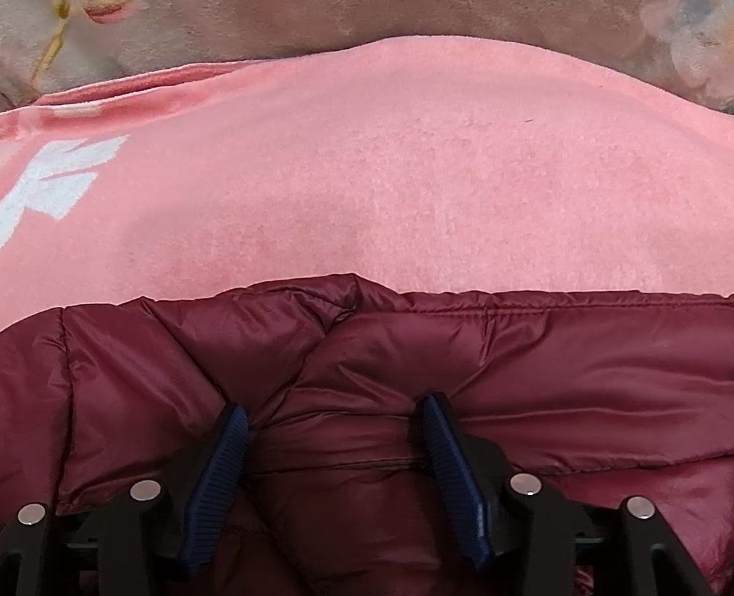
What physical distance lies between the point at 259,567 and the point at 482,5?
273 millimetres

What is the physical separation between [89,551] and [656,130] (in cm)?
27.5

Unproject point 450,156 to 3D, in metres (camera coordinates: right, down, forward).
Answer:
(0.033, -0.055, 0.151)

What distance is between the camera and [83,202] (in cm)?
16.5

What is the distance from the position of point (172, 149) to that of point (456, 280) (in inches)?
5.97

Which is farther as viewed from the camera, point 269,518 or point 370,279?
point 370,279

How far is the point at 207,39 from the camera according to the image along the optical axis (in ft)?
0.668

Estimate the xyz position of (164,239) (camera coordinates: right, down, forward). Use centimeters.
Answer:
(-7.8, -2.3, 14.6)

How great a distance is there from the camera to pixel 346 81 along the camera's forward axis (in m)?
0.190

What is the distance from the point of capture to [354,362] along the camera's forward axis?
0.108m

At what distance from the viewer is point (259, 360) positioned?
111 mm

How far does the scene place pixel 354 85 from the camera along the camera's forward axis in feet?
0.611

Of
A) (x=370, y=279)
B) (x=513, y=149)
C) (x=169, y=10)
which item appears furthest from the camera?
(x=169, y=10)

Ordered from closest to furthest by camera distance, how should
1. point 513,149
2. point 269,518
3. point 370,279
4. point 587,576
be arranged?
point 587,576, point 269,518, point 370,279, point 513,149

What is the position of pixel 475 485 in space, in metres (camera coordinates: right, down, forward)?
(0.022, 0.037, 0.075)

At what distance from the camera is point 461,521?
74mm

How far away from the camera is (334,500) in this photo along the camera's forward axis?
9.0 cm

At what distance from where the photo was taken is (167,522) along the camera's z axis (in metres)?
0.064

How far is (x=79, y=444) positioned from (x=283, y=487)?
5.7cm

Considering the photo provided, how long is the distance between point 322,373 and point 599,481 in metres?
0.080

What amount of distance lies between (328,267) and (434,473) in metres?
0.071

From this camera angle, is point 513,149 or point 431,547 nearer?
point 431,547

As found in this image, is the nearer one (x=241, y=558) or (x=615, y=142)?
(x=241, y=558)
